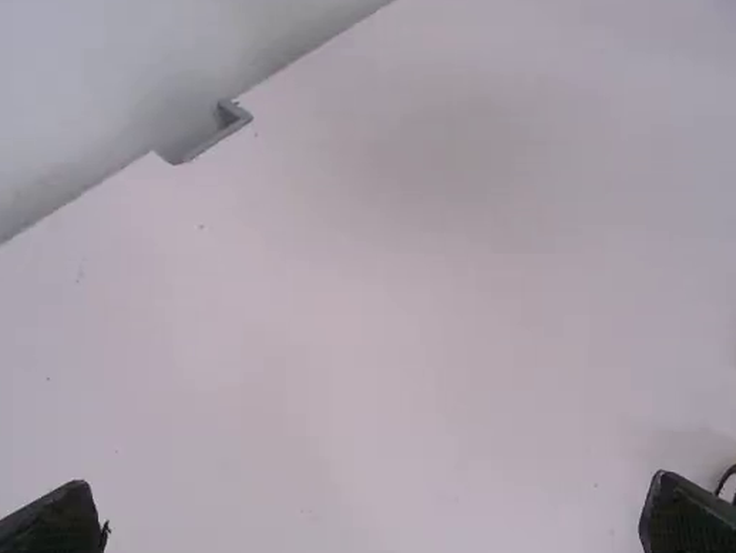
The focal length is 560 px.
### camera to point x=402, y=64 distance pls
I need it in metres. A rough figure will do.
Roughly 0.42 metres from the viewpoint.

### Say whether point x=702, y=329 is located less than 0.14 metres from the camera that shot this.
no

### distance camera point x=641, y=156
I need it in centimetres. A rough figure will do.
It's 33 centimetres away.

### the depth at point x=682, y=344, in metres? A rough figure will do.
Around 0.25 metres.

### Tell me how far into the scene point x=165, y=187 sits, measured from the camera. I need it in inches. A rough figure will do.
Depth: 14 inches.

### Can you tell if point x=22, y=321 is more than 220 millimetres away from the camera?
yes

